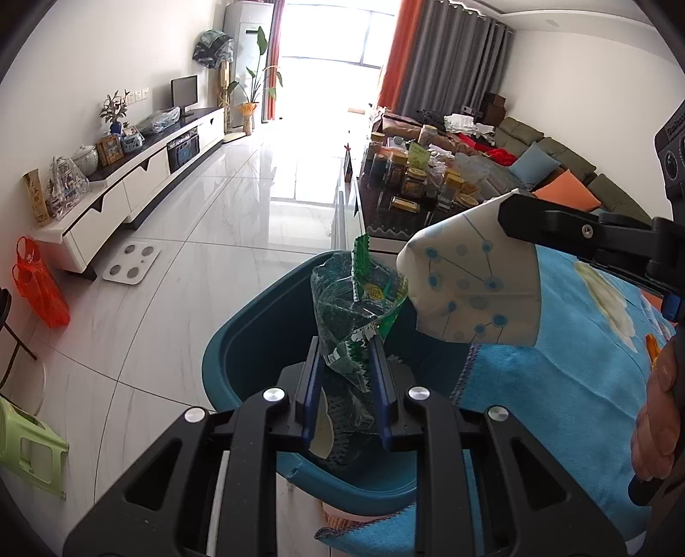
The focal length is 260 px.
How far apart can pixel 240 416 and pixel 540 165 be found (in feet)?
7.89

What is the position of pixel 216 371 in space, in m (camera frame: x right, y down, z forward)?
(-0.088, 0.065, 0.157)

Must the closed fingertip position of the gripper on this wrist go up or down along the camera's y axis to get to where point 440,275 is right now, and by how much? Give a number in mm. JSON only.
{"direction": "up", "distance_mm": 35}

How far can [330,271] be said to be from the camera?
0.13 meters

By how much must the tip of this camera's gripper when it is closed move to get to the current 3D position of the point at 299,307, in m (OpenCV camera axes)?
(-0.043, -0.006, 0.116)

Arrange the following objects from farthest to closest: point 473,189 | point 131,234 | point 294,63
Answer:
point 294,63 → point 131,234 → point 473,189

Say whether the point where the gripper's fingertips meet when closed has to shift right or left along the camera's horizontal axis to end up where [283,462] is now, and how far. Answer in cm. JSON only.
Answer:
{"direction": "left", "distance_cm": 3.7}

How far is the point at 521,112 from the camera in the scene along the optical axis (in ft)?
7.12

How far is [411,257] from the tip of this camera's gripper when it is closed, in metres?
0.06

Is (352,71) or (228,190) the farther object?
(352,71)

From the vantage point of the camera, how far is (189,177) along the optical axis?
1.68m

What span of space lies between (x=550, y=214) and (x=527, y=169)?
7.622ft

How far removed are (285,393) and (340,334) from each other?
42 mm

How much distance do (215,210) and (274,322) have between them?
147.3cm

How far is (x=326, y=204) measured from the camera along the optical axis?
5.491ft

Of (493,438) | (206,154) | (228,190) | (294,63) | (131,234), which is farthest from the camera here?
(294,63)

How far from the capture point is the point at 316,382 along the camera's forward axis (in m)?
0.09

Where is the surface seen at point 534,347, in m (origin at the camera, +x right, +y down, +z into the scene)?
(0.132, 0.049, 0.145)

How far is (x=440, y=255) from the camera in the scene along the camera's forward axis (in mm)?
125

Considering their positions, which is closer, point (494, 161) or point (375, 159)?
point (375, 159)

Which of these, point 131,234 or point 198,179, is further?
point 198,179

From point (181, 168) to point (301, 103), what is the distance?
260.8cm

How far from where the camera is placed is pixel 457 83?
2556 millimetres

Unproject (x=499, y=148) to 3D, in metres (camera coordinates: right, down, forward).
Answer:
(1.533, -1.274, 2.074)

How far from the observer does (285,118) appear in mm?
3235

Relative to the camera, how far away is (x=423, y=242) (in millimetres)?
128

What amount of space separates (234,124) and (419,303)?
10.233 feet
